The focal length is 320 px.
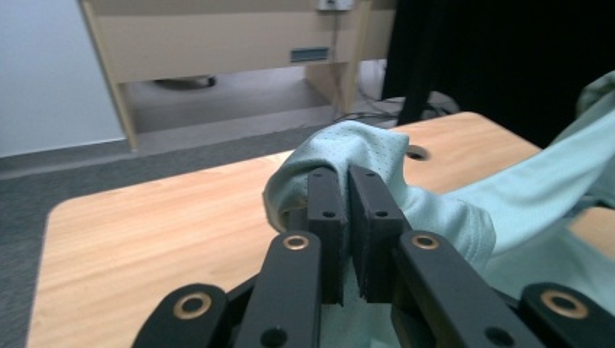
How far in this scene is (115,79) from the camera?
125.8 centimetres

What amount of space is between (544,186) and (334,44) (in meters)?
1.530

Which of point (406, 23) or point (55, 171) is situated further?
point (406, 23)

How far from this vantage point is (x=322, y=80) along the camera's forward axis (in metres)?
2.020

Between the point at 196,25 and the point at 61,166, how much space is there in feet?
2.677

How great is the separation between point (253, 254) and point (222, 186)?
0.129 metres

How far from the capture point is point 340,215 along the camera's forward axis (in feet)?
0.269

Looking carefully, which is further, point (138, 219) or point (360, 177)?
point (138, 219)

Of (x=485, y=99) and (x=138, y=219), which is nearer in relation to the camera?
(x=138, y=219)

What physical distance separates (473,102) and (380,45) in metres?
0.568

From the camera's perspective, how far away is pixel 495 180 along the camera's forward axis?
0.236m

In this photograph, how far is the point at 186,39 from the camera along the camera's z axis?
130.5 centimetres

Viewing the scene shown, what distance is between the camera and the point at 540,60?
4.092 ft

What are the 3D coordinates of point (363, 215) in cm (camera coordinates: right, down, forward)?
(1.5, 1.1, 8.5)

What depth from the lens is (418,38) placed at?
154.8 cm

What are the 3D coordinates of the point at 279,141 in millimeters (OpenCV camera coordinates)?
(-137, -161, 1592)

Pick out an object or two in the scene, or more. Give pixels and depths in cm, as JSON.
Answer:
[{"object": "dotted green fabric", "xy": [348, 148], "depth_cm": 11.8}]

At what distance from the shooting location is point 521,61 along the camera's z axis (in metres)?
1.321
